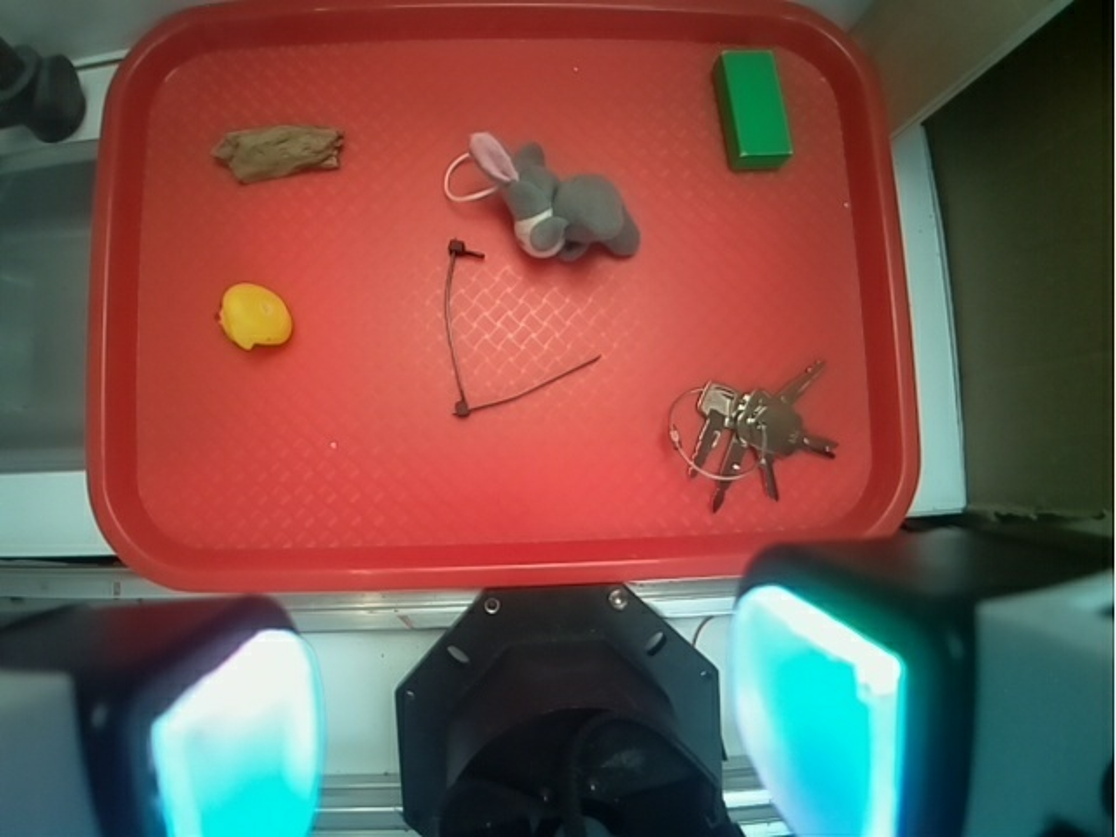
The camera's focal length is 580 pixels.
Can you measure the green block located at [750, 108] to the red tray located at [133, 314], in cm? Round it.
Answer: 34
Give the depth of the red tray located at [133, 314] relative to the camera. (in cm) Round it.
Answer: 28
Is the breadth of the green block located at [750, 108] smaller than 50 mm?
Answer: Yes
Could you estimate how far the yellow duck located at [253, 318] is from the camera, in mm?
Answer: 272
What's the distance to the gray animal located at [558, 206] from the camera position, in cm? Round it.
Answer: 26
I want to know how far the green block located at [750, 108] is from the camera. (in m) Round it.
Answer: 0.30
